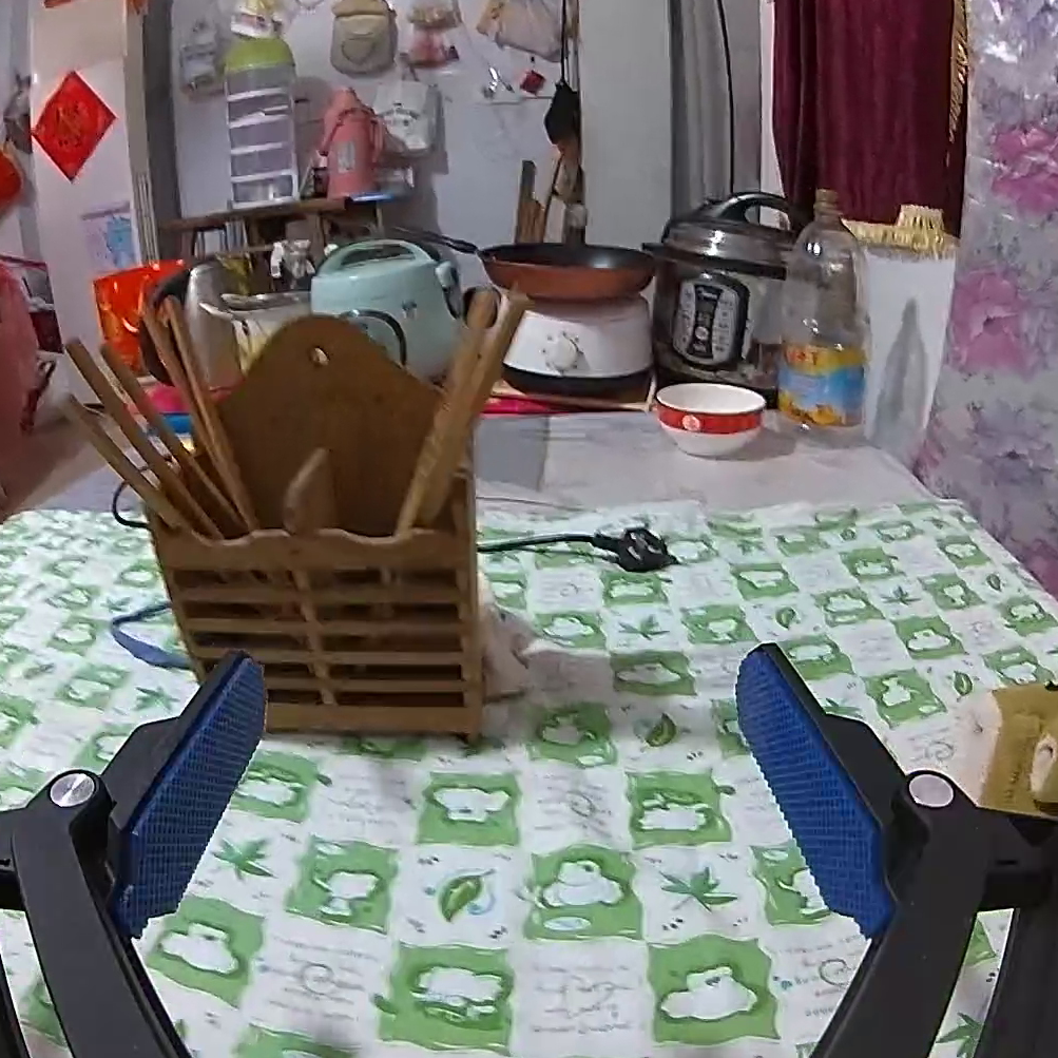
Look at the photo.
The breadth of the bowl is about 4 inches.
